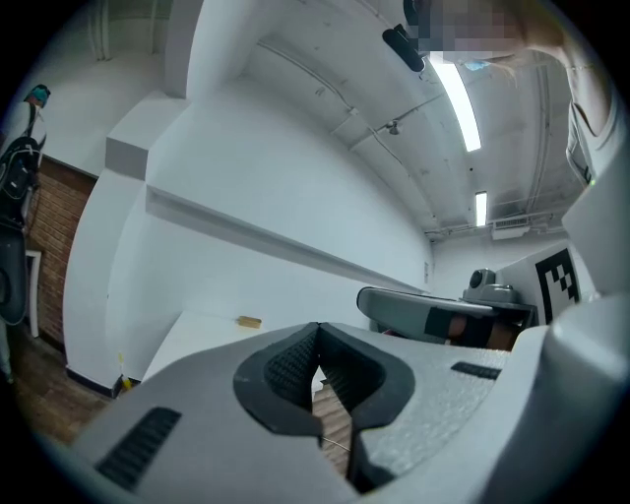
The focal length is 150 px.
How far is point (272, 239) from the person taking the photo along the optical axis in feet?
4.168

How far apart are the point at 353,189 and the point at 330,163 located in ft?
1.480

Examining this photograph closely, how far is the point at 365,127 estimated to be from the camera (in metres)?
1.575

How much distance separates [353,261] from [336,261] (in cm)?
20.0

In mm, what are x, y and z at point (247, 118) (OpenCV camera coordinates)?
(-637, -1232, 1043)

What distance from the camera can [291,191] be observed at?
1.264 metres

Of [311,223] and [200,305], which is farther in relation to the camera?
[311,223]

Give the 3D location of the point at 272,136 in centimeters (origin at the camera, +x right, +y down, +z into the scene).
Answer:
(-41.9, -109.4, 119.0)

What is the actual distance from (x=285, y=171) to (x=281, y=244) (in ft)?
2.192

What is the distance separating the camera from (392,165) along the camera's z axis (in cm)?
208.2

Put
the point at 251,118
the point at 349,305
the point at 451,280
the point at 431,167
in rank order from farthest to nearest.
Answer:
1. the point at 451,280
2. the point at 431,167
3. the point at 349,305
4. the point at 251,118

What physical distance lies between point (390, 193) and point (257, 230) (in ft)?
8.130

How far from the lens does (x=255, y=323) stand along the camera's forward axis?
38.49 inches

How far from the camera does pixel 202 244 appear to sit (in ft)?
3.072

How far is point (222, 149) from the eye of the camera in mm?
917

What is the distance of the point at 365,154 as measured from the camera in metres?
2.008

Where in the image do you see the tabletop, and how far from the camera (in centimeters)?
(197, 340), 53.6 centimeters

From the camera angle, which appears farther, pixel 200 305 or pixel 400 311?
pixel 200 305
